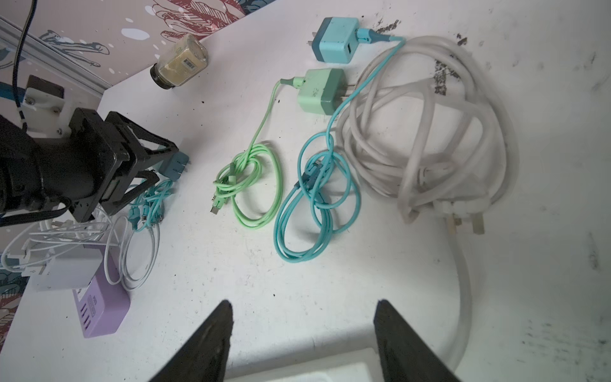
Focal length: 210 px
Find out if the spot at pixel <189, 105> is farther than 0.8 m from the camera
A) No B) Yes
A
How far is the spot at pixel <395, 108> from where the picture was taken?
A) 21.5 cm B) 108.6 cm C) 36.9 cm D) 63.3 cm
A
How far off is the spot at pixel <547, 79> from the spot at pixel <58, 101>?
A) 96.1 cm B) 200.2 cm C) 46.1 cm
C
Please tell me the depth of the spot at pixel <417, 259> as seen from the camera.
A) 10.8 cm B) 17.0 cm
B
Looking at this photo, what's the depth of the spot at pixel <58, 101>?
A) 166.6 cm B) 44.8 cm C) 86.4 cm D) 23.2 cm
D
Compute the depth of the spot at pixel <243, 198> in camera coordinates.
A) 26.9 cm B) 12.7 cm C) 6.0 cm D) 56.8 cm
A
